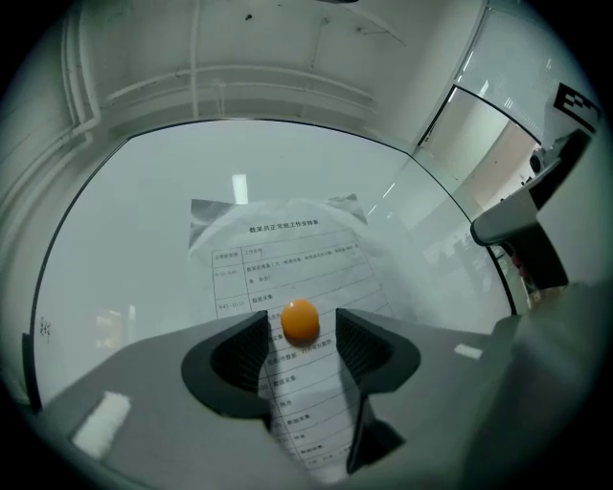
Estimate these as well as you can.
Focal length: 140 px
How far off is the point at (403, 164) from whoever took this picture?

Close to 0.448 metres.

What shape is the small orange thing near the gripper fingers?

Rounded, like an egg

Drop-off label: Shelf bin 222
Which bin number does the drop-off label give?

The label gives bin number 222.

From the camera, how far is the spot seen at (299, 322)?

Somewhere near 0.101 metres.

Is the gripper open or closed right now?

Open, at least partly

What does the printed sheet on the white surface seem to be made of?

Paper

